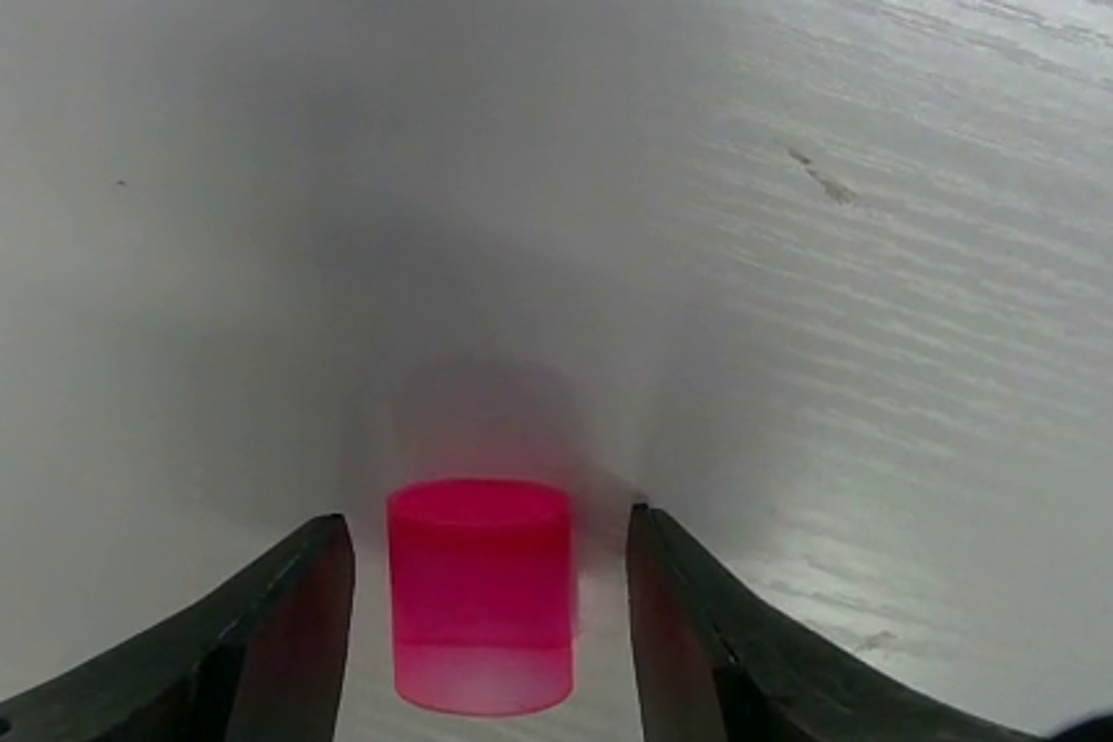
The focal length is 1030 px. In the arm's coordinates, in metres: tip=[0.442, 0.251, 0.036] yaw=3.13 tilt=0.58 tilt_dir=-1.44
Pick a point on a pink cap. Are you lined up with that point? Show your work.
Pink cap: pixel (481, 553)
Where the gripper would land: (487, 532)
Offset right in the image ≈ 0.000 m
Offset up in the image ≈ 0.001 m
Image right, in the arm's axes = (cos(yaw), sin(yaw)) = (cos(3.13), sin(3.13)) = (-1.000, 0.012)
Image up, in the arm's axes = (-sin(yaw), cos(yaw)) = (-0.012, -1.000)
Move = offset right × image right + offset up × image up = 0.000 × (-1.000, 0.012) + 0.001 × (-0.012, -1.000) = (0.000, -0.001) m
Goal = tip + move = (0.442, 0.251) + (0.000, -0.001) = (0.442, 0.250) m
Distance to move = √(0.000² + (-0.001)²) = 0.001 m
Lined up (within 0.02 m)? 0.001 < 0.02, so yes
